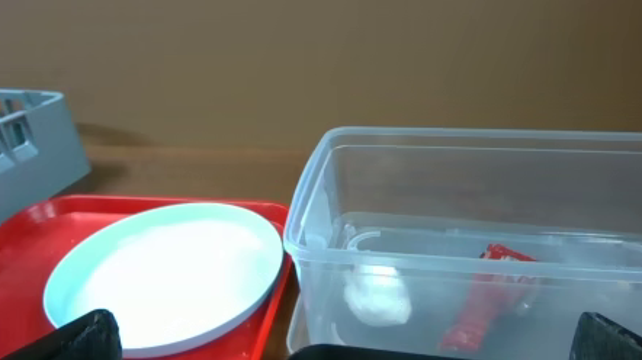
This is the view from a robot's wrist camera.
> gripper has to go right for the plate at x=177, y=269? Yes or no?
No
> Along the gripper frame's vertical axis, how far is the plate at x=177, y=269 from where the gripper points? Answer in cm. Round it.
18 centimeters down
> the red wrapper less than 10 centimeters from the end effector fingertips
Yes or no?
No
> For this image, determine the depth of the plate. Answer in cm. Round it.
Around 40 centimeters
